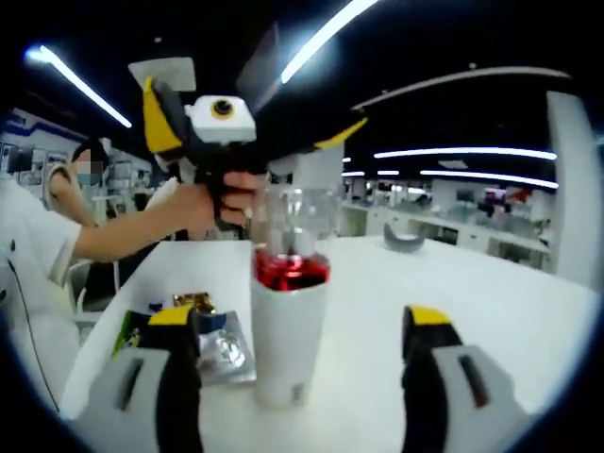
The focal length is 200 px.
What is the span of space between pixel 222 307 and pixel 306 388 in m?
0.183

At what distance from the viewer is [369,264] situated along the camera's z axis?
49.3cm

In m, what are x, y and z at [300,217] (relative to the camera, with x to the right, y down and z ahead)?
(0.000, -0.003, 0.090)

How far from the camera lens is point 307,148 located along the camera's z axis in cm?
15.7

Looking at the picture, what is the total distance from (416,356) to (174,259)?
47.9 cm

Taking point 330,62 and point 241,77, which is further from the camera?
point 330,62

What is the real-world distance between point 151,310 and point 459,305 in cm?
50.4

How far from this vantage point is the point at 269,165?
18.8 cm

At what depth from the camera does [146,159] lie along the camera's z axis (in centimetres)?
422.2

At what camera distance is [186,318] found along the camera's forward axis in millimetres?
87

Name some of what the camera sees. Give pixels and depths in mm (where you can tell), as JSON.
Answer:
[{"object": "white shirt", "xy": [38, 245]}, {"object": "white table", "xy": [491, 311]}, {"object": "white bottle", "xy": [286, 344], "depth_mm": 90}]

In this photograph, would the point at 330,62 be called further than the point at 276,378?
Yes

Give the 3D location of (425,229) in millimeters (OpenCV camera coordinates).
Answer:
(1752, 78, 2393)

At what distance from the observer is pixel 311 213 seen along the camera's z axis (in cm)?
9.1

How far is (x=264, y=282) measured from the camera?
0.293 feet

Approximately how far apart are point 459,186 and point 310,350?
5.369 m

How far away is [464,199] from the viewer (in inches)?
139.81

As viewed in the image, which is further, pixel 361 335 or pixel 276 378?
pixel 361 335
